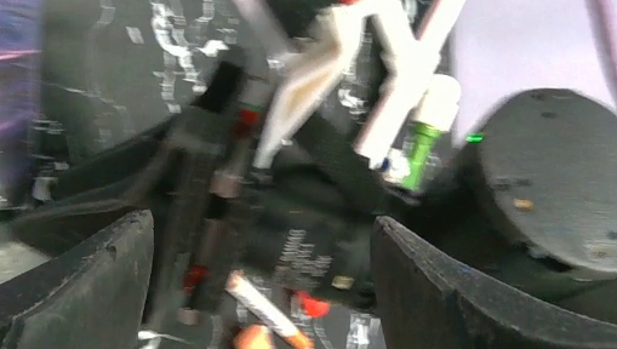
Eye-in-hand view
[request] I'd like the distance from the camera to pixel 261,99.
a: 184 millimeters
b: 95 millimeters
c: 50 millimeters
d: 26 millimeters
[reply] a
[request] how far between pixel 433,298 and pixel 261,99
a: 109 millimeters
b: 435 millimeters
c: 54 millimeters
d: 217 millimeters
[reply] a
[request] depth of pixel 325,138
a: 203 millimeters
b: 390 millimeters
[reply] a
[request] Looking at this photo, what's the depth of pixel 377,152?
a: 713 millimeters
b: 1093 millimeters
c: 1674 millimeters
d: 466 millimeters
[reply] d
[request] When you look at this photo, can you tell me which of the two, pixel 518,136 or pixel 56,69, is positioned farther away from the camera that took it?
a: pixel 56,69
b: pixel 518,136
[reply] a
